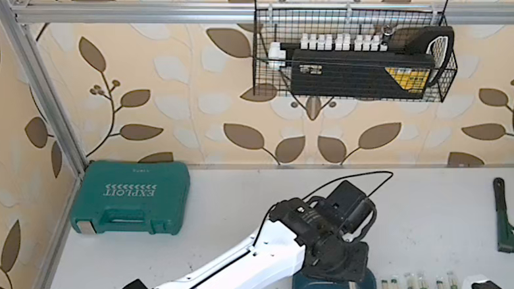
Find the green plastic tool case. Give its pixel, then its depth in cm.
(149, 197), 111.0 cm
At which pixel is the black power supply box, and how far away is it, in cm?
(316, 74), 85.0 cm
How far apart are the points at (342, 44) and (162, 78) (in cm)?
42.9
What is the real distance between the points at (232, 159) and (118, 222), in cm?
32.4
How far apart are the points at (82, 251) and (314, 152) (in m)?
0.60
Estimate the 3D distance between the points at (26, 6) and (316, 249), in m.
0.76
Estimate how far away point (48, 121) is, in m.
1.12
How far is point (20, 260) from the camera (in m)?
1.01
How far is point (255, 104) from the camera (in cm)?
111.3
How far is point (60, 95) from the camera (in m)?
1.10
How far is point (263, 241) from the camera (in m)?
0.57
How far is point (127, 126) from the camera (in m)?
1.17
